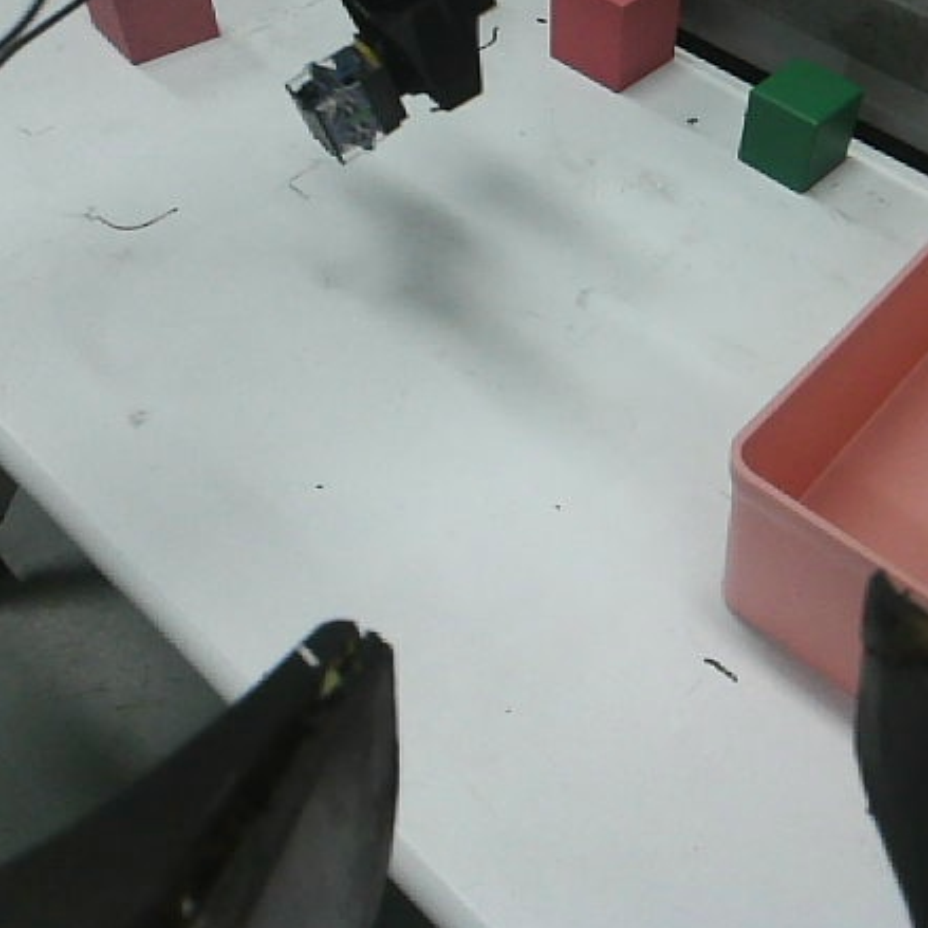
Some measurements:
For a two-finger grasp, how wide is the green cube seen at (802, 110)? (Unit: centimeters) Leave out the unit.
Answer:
6.7
